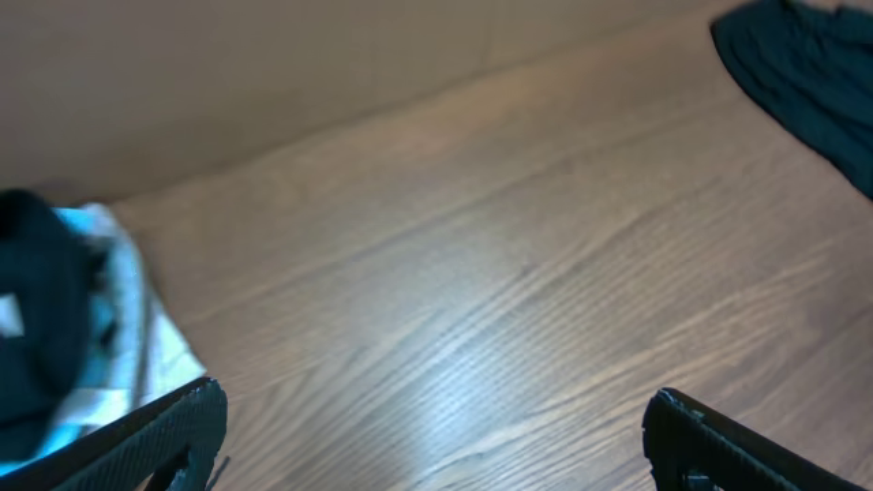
Is the black fabric seen at [44, 254] leftward or rightward of the gripper?
Left, I think.
How far does the TCP still need to travel forward to reach the level of the black fabric seen at [44, 254] in inches?
7.9 inches ahead.
